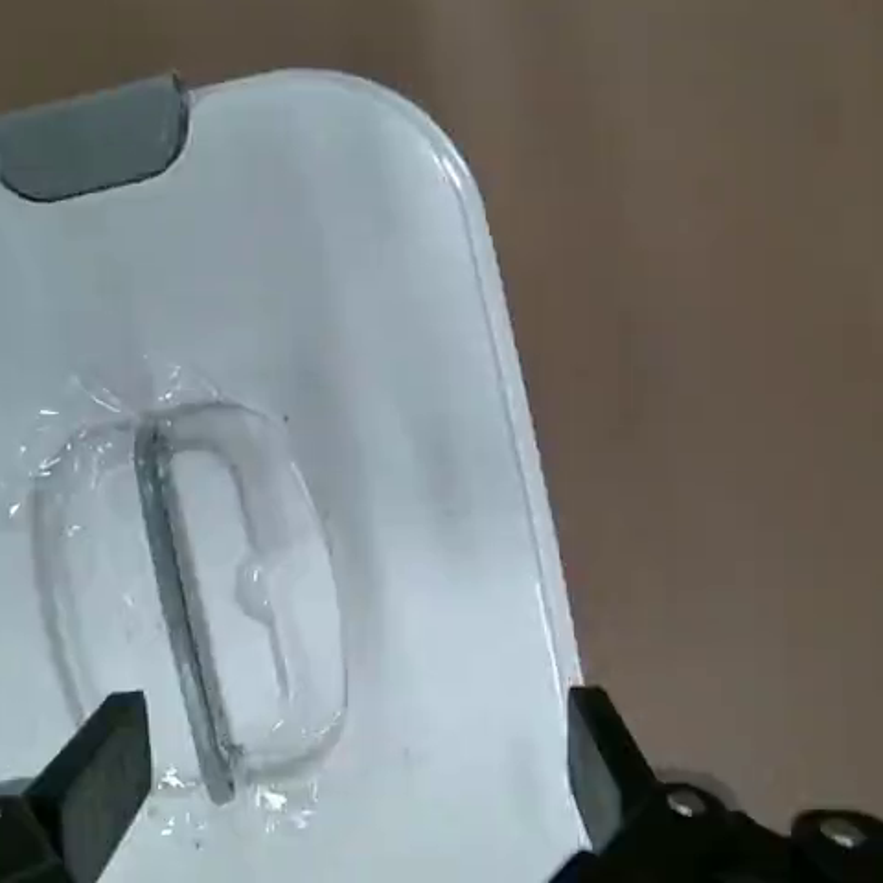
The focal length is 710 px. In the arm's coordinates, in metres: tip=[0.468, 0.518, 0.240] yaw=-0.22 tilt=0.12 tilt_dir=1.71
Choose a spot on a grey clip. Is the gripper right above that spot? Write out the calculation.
Grey clip: at (80, 146)
Where the gripper would land: (385, 618)
Gap right in the image ≈ -0.093 m
Gap up in the image ≈ 0.147 m
Image right, in the arm's axes = (cos(yaw), sin(yaw)) = (cos(-0.22), sin(-0.22)) = (0.976, -0.218)
Image up, in the arm's axes = (-sin(yaw), cos(yaw)) = (0.218, 0.976)
Move = gap right × image right + gap up × image up = -0.093 × (0.976, -0.218) + 0.147 × (0.218, 0.976) = (-0.059, 0.164) m
New position = tip + move = (0.468, 0.518) + (-0.059, 0.164) = (0.409, 0.682) m
Distance to move = √((-0.059)² + 0.164²) = 0.174 m
Lined up (within 0.02 m)? 0.174 ≥ 0.02, so no
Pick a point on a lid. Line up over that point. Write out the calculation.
Lid: at (300, 267)
Where the gripper would land: (385, 618)
Gap right in the image ≈ -0.025 m
Gap up in the image ≈ 0.109 m
Image right, in the arm's axes = (cos(yaw), sin(yaw)) = (cos(-0.22), sin(-0.22)) = (0.976, -0.218)
Image up, in the arm's axes = (-sin(yaw), cos(yaw)) = (0.218, 0.976)
Move = gap right × image right + gap up × image up = -0.025 × (0.976, -0.218) + 0.109 × (0.218, 0.976) = (-0.001, 0.112) m
New position = tip + move = (0.468, 0.518) + (-0.001, 0.112) = (0.467, 0.630) m
Distance to move = √((-0.001)² + 0.112²) = 0.112 m
Lined up before the move (within 0.02 m)? 0.112 ≥ 0.02, so no
